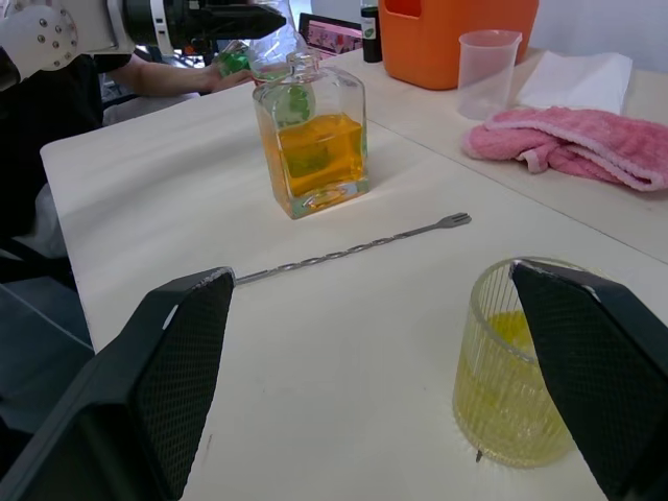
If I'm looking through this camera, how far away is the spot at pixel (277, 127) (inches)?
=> 13.7 inches
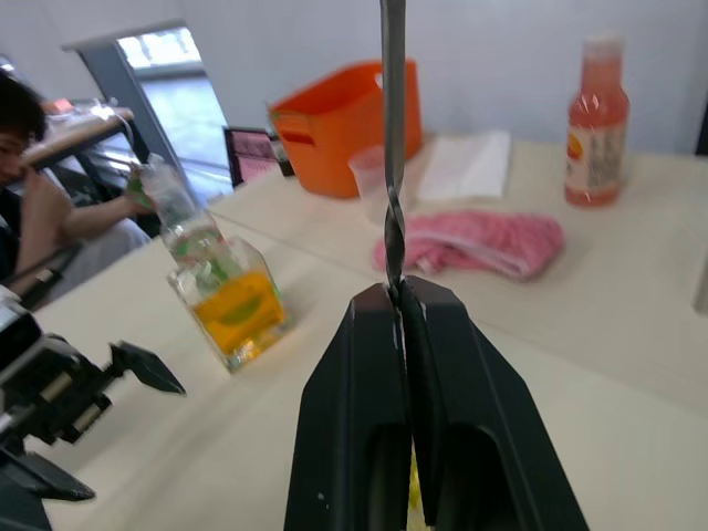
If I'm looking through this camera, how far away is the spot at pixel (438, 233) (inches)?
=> 20.0 inches
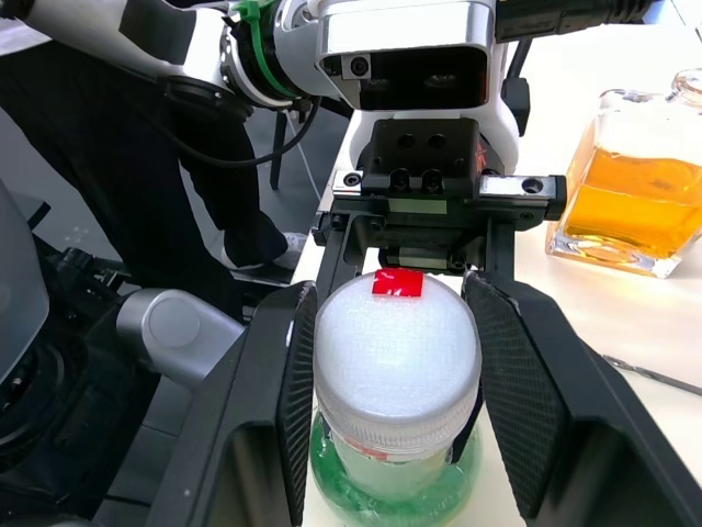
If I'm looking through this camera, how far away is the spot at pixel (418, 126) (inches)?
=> 5.5 inches
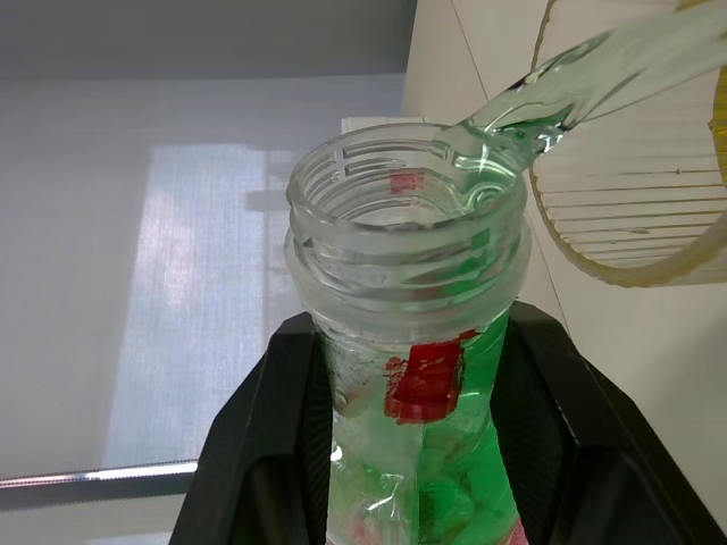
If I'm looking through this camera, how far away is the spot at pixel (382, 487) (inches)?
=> 3.6 inches
